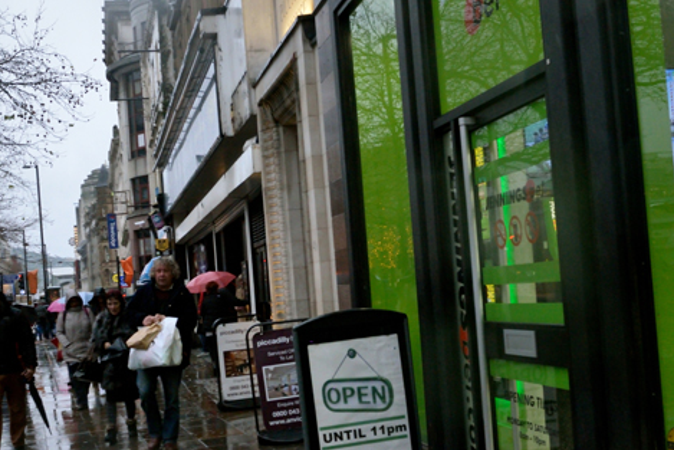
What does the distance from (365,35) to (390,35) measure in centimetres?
64

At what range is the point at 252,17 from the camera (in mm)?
15887

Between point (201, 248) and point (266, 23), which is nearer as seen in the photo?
point (266, 23)

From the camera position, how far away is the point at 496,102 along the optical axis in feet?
19.0

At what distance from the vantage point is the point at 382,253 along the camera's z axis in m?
8.12

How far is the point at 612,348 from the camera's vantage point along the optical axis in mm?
4505

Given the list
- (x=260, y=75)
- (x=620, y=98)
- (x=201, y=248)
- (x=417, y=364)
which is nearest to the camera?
(x=620, y=98)

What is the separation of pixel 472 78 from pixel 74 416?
958 centimetres

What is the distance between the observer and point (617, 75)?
4.49 metres

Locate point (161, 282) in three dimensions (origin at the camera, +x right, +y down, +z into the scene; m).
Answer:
(-1.78, 0.59, 9.48)

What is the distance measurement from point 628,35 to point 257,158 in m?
11.4

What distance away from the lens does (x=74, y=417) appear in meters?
13.3

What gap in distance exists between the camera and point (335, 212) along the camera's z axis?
1113 centimetres

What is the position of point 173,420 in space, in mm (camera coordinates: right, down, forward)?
(-1664, 1985, 9405)

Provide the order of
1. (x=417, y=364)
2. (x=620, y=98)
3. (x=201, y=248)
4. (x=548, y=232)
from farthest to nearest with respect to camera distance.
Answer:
1. (x=201, y=248)
2. (x=417, y=364)
3. (x=548, y=232)
4. (x=620, y=98)

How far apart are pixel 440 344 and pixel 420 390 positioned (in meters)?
1.05

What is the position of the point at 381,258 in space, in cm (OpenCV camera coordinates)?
(39, 29, 817)

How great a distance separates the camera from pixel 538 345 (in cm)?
531

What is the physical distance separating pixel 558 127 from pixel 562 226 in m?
0.52

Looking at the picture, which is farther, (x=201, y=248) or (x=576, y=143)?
(x=201, y=248)

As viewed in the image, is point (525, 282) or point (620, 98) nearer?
point (620, 98)

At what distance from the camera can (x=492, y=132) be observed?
594cm

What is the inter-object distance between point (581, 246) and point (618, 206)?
33cm
